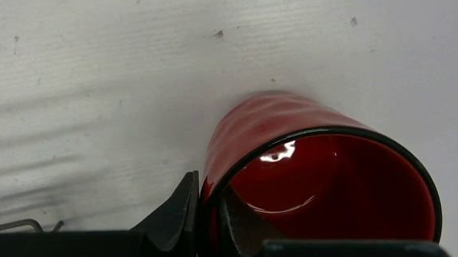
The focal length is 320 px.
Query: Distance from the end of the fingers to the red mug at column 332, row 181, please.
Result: Approximately 7.9 centimetres
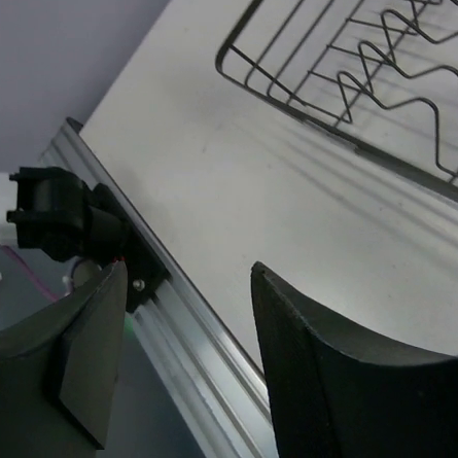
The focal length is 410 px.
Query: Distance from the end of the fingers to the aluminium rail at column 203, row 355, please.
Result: Approximately 28.0 centimetres
